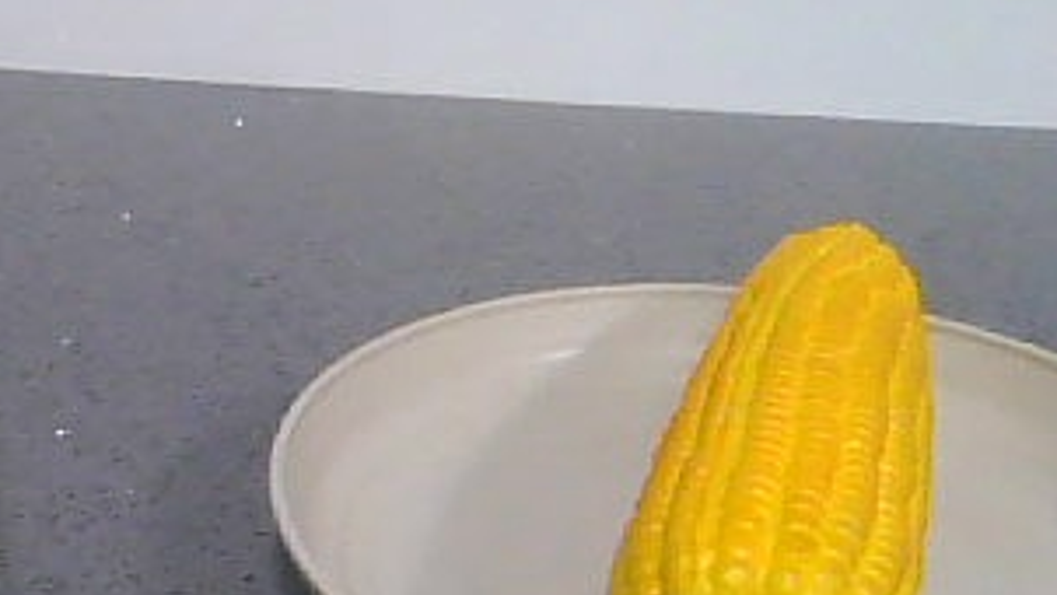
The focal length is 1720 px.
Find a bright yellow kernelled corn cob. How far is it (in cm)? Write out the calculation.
Pixel: (768, 558)
Edges: (661, 442), (922, 543)
Size in the image = √((922 - 661)² + (543 - 442)²) = 280 px
True size ≈ 5.3 cm
Distance from the camera = focal length × true size / size in the image = 1720 × 5.3 / 280 = 32.6 cm
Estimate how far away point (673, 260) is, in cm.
53.7
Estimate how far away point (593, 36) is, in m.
0.679
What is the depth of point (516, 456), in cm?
39.6
